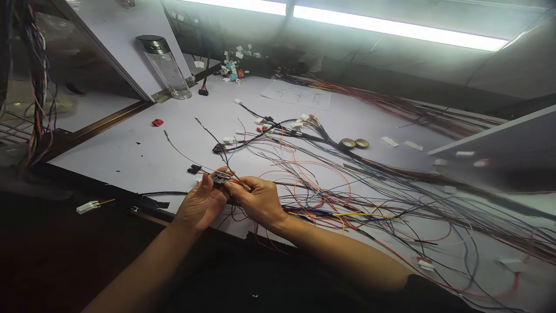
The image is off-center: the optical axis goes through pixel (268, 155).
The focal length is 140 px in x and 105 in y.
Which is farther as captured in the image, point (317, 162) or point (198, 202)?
point (317, 162)

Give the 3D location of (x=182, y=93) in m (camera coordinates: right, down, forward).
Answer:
(-0.331, -0.319, 0.531)

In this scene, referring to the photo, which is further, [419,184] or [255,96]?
[255,96]

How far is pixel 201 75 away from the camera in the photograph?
63.7 cm

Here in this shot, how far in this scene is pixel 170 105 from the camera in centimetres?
49.4

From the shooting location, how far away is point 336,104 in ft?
1.933

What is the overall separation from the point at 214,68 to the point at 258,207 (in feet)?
2.753

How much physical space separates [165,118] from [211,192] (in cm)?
38.7

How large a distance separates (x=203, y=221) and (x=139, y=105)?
580mm

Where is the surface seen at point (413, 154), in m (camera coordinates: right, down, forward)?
(0.474, -0.004, 0.448)

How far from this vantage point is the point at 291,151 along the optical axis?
403 millimetres

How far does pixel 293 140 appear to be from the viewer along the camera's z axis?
0.432 meters

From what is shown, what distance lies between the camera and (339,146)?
426 mm

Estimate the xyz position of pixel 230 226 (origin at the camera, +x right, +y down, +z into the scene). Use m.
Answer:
(-0.074, 0.187, 0.269)

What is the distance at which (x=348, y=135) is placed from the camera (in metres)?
0.459

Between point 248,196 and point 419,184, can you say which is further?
point 419,184

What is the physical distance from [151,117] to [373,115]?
0.815 metres

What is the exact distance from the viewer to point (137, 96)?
54.7 cm

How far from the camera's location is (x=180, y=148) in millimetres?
388

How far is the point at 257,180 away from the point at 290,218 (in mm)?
92

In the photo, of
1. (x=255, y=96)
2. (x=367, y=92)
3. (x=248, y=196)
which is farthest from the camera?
(x=367, y=92)

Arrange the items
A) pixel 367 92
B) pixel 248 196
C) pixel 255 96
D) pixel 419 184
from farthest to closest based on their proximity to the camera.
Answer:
1. pixel 367 92
2. pixel 255 96
3. pixel 419 184
4. pixel 248 196

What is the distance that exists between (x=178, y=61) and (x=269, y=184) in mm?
728
